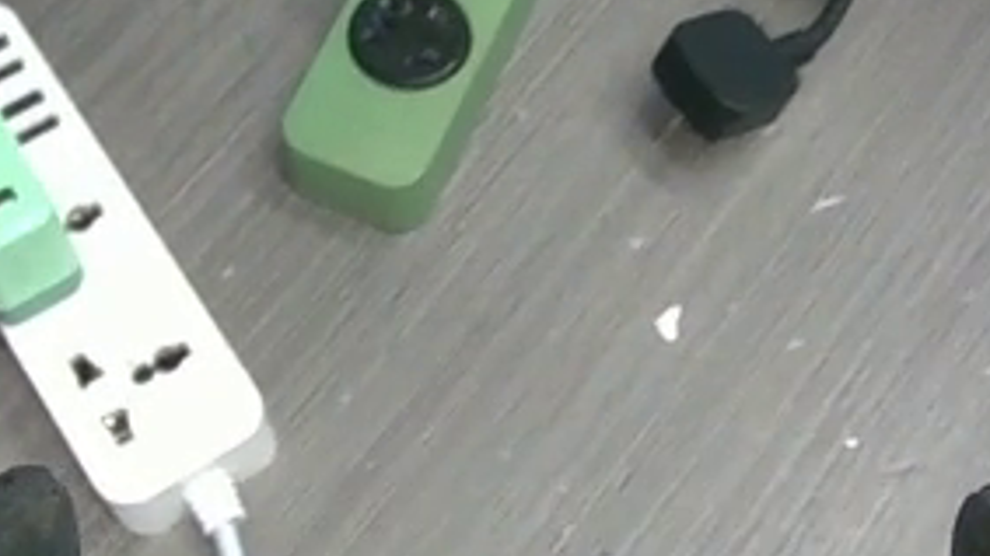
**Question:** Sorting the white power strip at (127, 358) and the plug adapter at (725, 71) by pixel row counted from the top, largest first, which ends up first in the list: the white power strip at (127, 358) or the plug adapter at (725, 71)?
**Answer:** the white power strip

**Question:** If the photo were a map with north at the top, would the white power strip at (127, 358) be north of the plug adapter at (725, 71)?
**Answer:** no

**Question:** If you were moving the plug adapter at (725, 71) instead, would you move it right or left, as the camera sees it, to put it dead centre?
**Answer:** left

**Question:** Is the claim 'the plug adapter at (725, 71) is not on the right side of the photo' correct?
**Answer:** no

